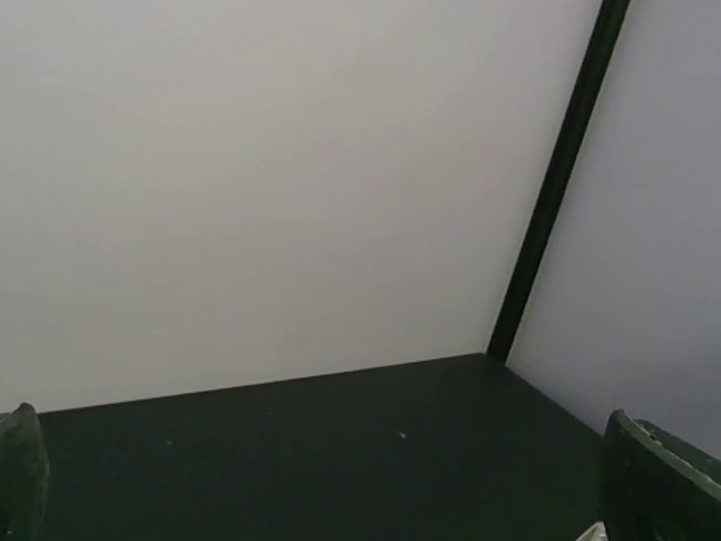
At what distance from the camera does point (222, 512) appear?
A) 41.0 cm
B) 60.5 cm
B
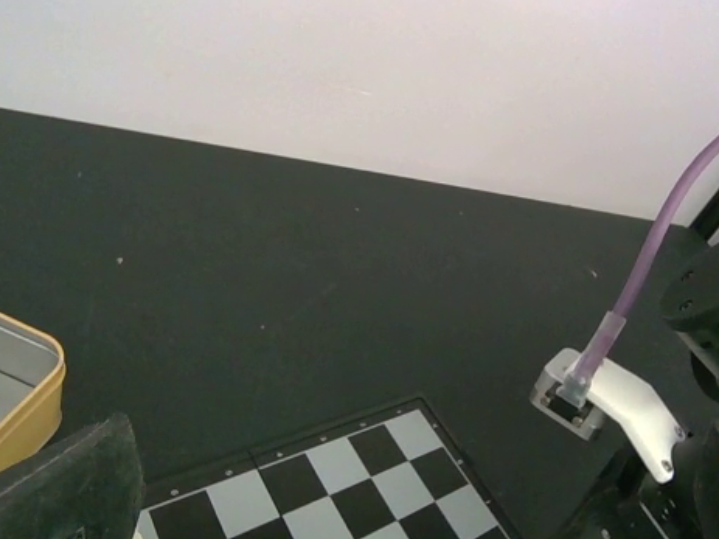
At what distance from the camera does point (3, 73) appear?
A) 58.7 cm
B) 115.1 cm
A
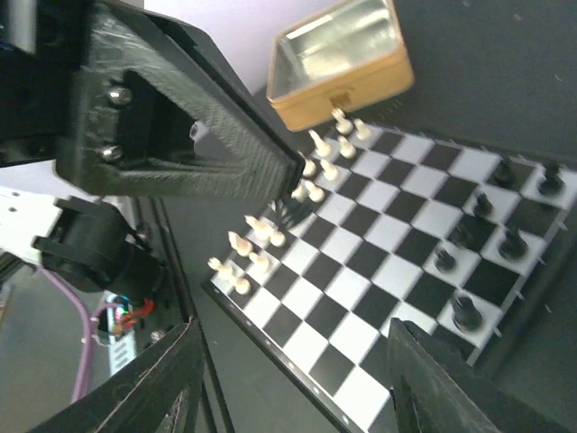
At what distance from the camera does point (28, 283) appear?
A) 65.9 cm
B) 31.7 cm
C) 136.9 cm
A
